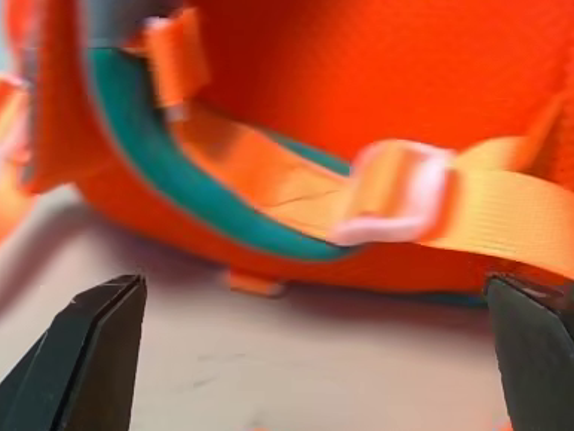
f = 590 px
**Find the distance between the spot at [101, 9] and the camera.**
~16.2 centimetres

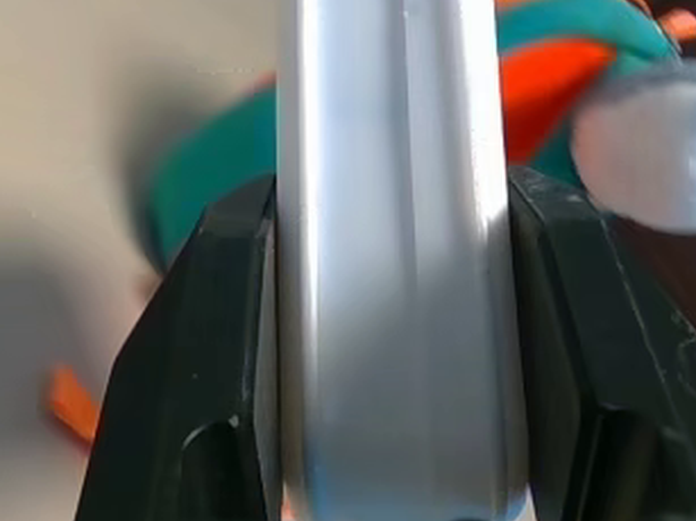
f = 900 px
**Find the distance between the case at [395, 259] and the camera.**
~10.9 centimetres

